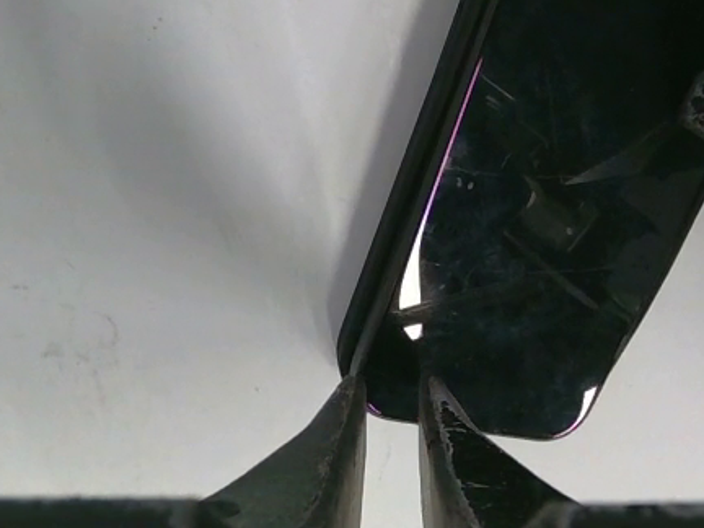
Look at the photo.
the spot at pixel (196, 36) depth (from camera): 13.7 cm
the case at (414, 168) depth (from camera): 15.4 cm
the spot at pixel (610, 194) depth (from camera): 15.6 cm
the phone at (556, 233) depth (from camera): 15.8 cm
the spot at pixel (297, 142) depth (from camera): 15.1 cm
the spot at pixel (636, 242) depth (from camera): 16.0 cm
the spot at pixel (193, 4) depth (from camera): 13.4 cm
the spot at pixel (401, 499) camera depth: 18.8 cm
